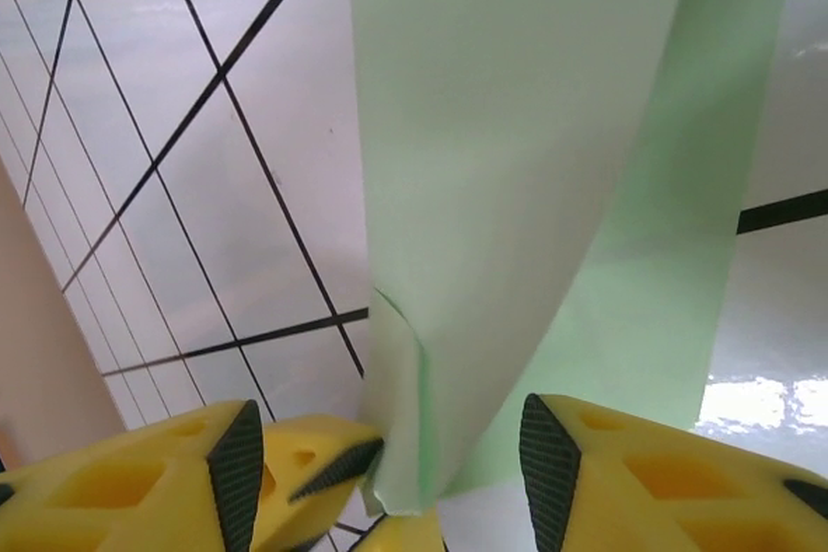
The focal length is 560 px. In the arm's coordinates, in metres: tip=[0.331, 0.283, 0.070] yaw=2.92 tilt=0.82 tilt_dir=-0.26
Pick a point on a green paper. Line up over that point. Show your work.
Green paper: pixel (512, 32)
Going straight down, the gripper lands at: (567, 297)
Offset right in the picture ≈ -0.019 m
Offset up in the picture ≈ 0.057 m
Picture right, in the arm's axes = (cos(yaw), sin(yaw)) = (cos(2.92), sin(2.92)) = (-0.976, 0.220)
Picture up, in the arm's axes = (-sin(yaw), cos(yaw)) = (-0.220, -0.976)
Move = offset right * picture right + offset up * picture up = -0.019 * (-0.976, 0.220) + 0.057 * (-0.220, -0.976) = (0.006, -0.060) m
New position = tip + move = (0.331, 0.283) + (0.006, -0.060) = (0.337, 0.223) m
Distance to move = sqrt(0.006^2 + (-0.060)^2) = 0.060 m
Already lined up (within 0.02 m)? 0.060 >= 0.02, so no
